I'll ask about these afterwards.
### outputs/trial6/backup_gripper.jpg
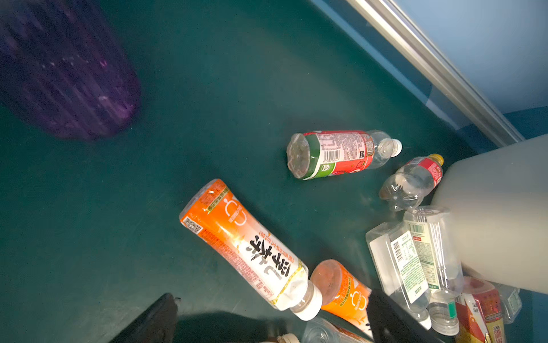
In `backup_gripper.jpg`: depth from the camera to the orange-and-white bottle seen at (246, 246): 196 millimetres.
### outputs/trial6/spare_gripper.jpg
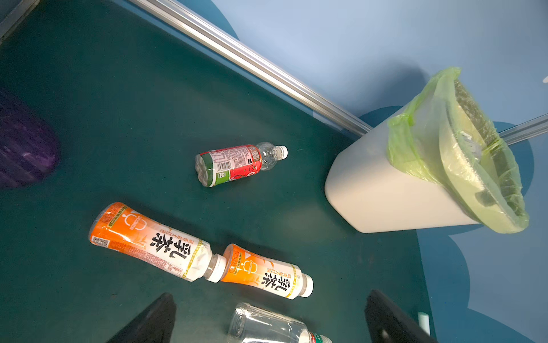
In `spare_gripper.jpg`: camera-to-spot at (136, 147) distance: 339 millimetres.
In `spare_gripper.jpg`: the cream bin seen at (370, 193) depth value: 417 millimetres.
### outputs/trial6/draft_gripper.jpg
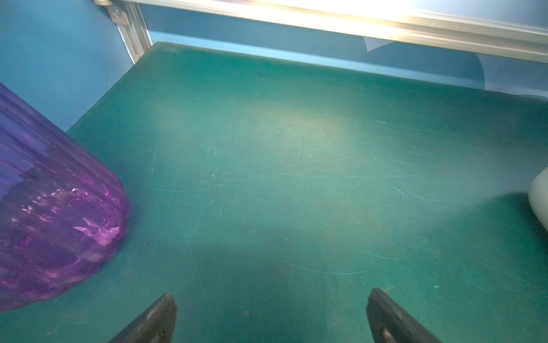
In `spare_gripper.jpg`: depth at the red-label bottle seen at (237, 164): 361 millimetres.
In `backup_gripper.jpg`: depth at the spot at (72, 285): 180 millimetres.
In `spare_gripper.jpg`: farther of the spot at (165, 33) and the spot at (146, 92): The spot at (165, 33).
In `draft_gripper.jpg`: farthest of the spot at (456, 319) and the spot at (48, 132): The spot at (456, 319).
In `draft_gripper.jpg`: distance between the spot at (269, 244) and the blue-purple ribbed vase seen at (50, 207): 143 millimetres.
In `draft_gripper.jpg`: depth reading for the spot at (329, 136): 243 millimetres.
